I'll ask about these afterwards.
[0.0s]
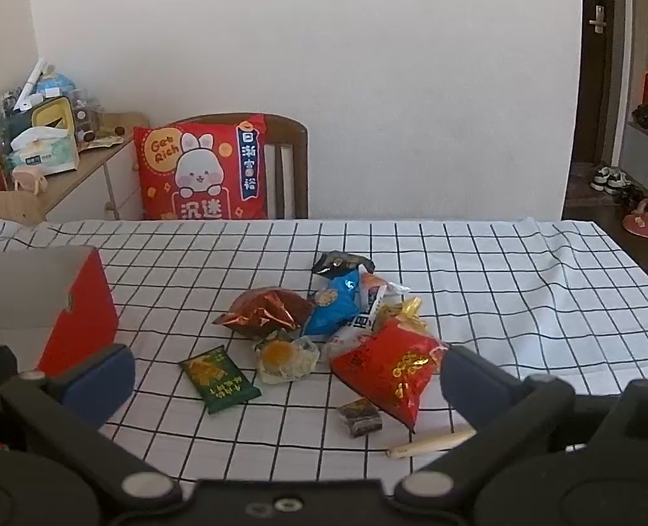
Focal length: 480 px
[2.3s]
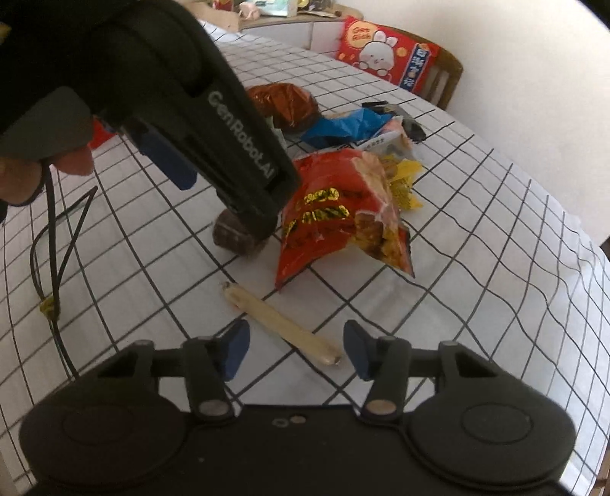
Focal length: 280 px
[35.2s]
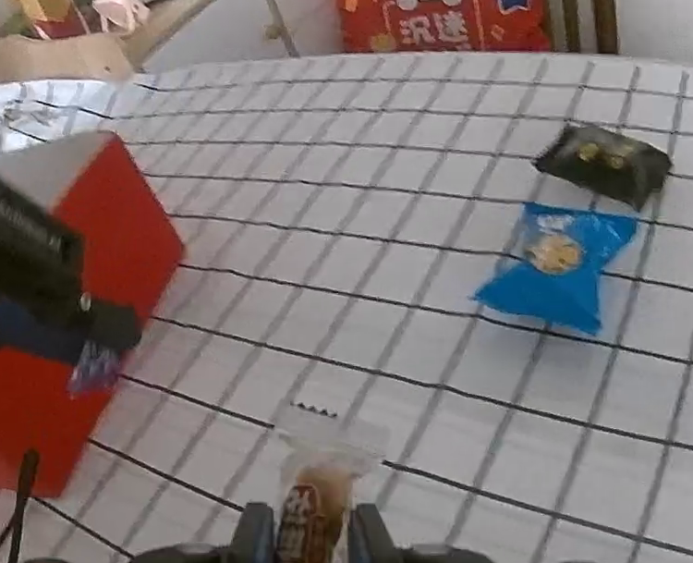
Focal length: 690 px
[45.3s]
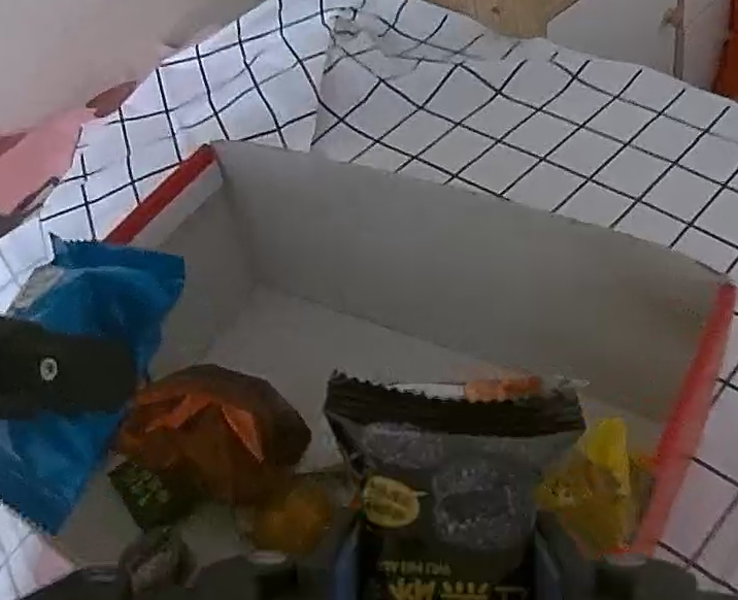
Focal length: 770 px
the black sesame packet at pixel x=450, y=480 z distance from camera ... 5.1 in
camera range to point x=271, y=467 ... 12.7 in
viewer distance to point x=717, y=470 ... 12.9 in
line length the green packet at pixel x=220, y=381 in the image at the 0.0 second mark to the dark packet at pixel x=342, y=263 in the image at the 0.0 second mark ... 8.6 in
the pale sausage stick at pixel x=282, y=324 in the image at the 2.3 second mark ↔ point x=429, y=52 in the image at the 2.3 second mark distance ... 40.3 in
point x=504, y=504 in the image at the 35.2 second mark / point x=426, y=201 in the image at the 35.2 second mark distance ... 8.5 in
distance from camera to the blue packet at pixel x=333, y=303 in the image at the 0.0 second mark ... 19.3 in
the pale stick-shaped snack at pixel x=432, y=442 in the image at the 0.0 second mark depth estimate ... 14.7 in
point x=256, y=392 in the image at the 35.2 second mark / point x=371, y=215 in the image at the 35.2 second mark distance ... 5.7 in
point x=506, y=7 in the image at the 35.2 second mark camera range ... 39.0 in
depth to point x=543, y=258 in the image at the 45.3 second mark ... 12.8 in
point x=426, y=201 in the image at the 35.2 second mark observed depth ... 17.2 in
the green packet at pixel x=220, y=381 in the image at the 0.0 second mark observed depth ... 17.4 in
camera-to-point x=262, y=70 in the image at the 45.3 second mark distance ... 23.0 in
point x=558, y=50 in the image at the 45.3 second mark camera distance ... 23.3 in
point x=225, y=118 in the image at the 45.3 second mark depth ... 22.3 in
